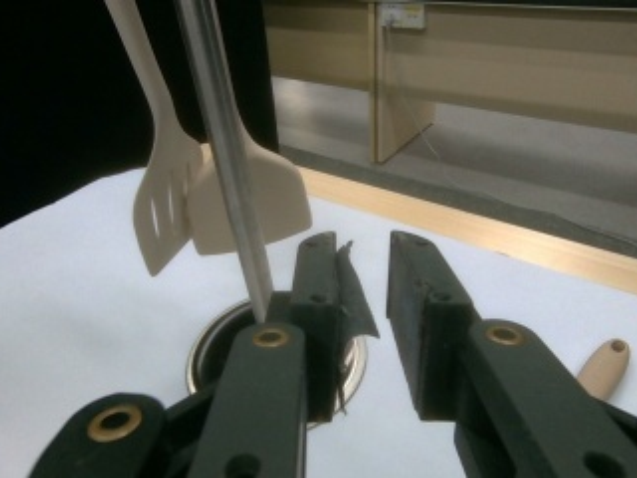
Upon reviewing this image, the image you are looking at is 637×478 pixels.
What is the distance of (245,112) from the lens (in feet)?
4.777

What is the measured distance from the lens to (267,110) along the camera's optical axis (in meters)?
1.523

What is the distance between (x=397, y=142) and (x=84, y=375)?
1.836 m

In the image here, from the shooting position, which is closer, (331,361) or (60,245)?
(331,361)

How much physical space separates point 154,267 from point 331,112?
91.47 inches

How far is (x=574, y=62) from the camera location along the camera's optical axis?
1322mm

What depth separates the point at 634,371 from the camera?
0.321m

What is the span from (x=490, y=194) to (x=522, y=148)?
0.456m

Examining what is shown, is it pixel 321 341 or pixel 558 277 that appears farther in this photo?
pixel 558 277

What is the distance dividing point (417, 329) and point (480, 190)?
5.897 ft

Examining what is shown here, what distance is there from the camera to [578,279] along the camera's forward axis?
40.2 cm

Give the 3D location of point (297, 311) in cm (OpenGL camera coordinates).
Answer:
(-0.4, -1.3, -7.7)

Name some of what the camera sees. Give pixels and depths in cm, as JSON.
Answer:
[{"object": "slotted turner", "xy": [164, 206], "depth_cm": 27.1}]

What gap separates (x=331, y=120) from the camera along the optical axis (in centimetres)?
239.4

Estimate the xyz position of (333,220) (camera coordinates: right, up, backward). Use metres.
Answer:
(0.018, 0.022, -0.512)

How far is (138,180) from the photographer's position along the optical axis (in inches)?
24.55

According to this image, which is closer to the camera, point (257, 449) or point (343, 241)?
point (257, 449)

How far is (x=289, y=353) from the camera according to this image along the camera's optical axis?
0.067m
